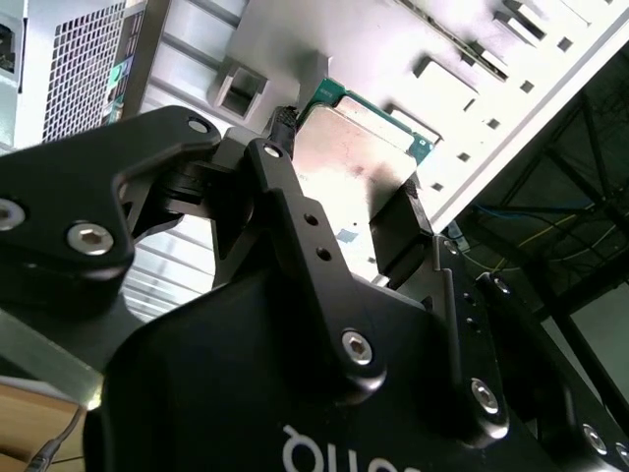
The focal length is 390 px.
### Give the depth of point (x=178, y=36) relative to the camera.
~31.8 cm

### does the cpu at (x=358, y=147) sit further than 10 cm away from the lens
yes

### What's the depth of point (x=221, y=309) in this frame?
~7.0 cm

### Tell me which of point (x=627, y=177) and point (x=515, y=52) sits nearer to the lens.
point (x=515, y=52)

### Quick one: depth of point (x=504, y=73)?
~30.5 cm

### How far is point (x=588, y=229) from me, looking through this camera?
~143.9 cm

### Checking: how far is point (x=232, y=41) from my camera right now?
~31.6 cm

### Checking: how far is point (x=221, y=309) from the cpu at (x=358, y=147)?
~8.9 cm

